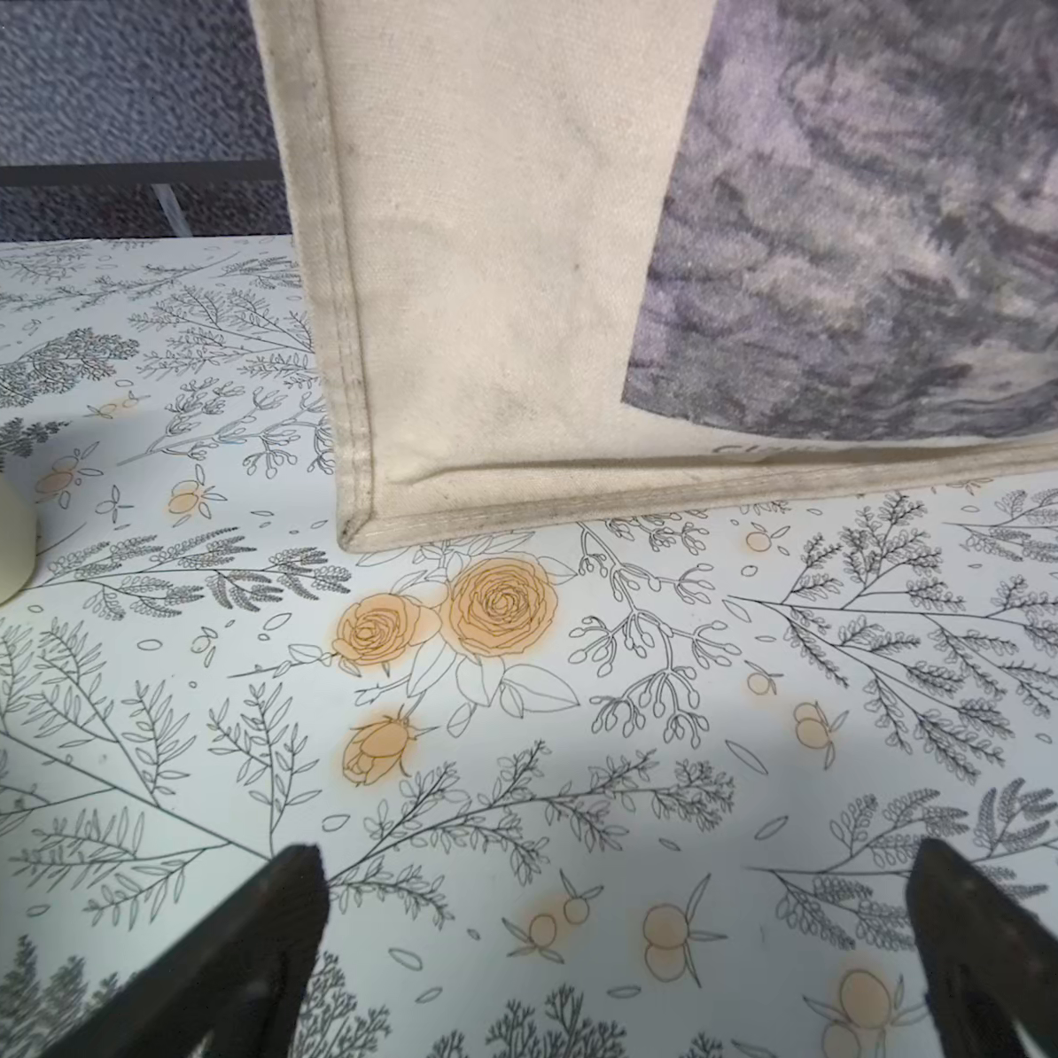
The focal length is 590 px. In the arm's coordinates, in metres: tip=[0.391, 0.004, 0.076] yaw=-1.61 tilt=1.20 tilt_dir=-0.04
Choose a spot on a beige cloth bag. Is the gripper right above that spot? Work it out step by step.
Beige cloth bag: at (488, 130)
Spot straight below the gripper: (612, 957)
Gap right in the picture ≈ -0.029 m
Gap up in the picture ≈ 0.133 m
Picture right, in the arm's axes = (cos(yaw), sin(yaw)) = (cos(-1.61), sin(-1.61)) = (-0.039, -0.999)
Picture up, in the arm's axes = (-sin(yaw), cos(yaw)) = (0.999, -0.039)
Move = gap right × picture right + gap up × picture up = -0.029 × (-0.039, -0.999) + 0.133 × (0.999, -0.039) = (0.134, 0.024) m
New position = tip + move = (0.391, 0.004) + (0.134, 0.024) = (0.525, 0.028) m
Distance to move = √(0.134² + 0.024²) = 0.136 m
Lined up (within 0.02 m)? 0.136 ≥ 0.02, so no
